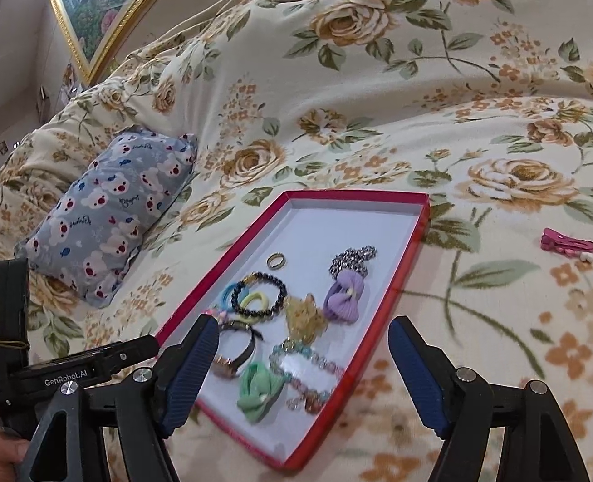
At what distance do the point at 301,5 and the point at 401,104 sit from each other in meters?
0.32

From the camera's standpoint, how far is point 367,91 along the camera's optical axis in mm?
478

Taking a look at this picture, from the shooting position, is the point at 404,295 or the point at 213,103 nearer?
the point at 404,295

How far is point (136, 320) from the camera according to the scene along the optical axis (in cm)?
41.1

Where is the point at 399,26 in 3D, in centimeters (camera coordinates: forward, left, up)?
(39.4, -19.6, 41.4)

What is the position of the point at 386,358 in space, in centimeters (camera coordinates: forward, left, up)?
(18.7, -6.7, -8.7)

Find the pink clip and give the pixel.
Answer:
(566, 245)

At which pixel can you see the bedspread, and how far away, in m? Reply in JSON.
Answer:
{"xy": [500, 82], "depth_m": 0.344}

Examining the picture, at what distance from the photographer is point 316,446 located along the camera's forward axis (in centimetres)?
15.2

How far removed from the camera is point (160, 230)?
0.68m

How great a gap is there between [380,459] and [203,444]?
138 mm

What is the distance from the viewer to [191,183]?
28.97 inches

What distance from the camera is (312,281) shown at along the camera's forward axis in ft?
0.94

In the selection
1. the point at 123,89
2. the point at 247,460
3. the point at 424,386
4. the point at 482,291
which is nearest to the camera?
the point at 424,386

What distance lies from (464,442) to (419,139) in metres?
0.46

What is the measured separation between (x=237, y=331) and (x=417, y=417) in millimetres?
191

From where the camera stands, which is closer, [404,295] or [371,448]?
[371,448]

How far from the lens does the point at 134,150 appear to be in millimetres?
661

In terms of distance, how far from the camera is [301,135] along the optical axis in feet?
1.88
